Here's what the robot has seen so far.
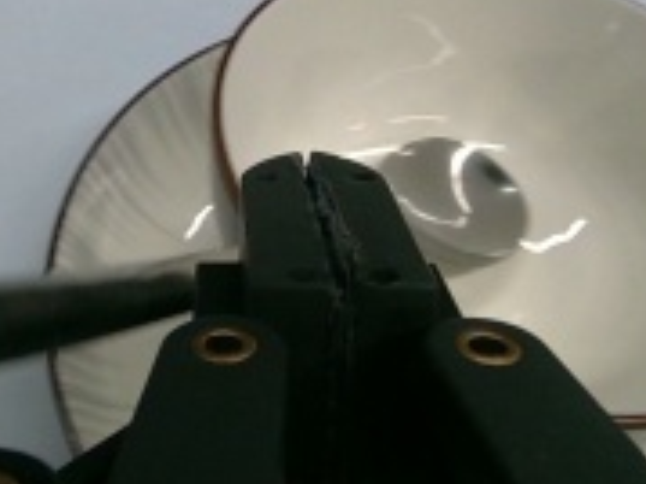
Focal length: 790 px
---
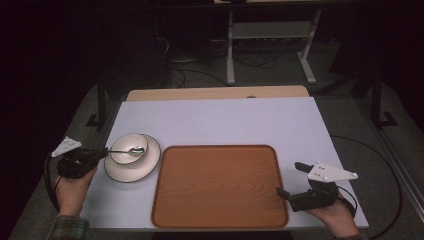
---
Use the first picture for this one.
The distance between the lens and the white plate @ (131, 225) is 18.7 cm.
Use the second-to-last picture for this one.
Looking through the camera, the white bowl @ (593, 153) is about 19.2 cm away.
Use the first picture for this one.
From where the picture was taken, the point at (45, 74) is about 24.4 cm away.
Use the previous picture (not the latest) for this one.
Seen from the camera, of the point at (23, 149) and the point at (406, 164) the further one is the point at (23, 149).
